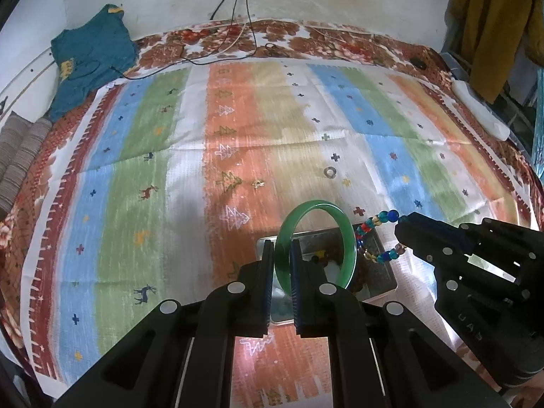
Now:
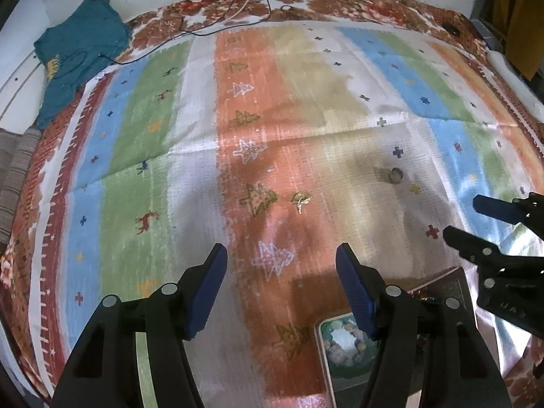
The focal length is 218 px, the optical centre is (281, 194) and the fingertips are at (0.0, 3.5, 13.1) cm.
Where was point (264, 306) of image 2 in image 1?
[225, 247]
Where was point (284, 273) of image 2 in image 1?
[241, 228]
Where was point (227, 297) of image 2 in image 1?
[199, 241]
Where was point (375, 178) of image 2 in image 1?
[314, 174]
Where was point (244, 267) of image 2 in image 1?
[214, 220]
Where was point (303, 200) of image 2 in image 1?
[259, 184]
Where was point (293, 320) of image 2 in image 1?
[245, 260]
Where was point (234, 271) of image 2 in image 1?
[207, 223]
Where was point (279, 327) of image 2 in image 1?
[234, 263]
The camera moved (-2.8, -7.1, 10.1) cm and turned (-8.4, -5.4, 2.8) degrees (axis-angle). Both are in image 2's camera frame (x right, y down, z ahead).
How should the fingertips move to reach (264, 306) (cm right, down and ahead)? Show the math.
Same point in image 1: (225, 247)
Lens distortion: too large to triangulate
Depth by eye ≈ 18.1 cm
Right of the camera ≈ -1.5 cm
Down from the camera ≈ 10.3 cm
Offset = (right, down, depth) - fingertips = (-1.5, 10.3, 18.1) - (0.0, 3.5, 13.1) = (-1.5, 6.8, 5.0) cm
Between the fingers? no
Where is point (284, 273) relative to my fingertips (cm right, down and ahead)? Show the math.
Same point in image 1: (241, 228)
Lens distortion: small
Without the rotation = (241, 228) rotated by (8.4, 5.4, -2.8) degrees = (263, 197)
Shift in y = 197 - 273 = -76 px
Pixels from centre = 197 - 194 = 3 px
Depth = (focal length · move down - pixels from centre · move ahead) / shift = (218 · (-7.1) - 3 · 10.1) / (-76) = (-1547.8 - 30.3) / (-76) = -1578.1 / (-76) = 20.8 cm
Right of the camera ≈ 0.3 cm
Down from the camera ≈ 7.9 cm
Offset = (right, down, depth) - fingertips = (0.3, 7.9, 20.8) - (0.0, 3.5, 13.1) = (0.3, 4.4, 7.7) cm
Between the fingers? no
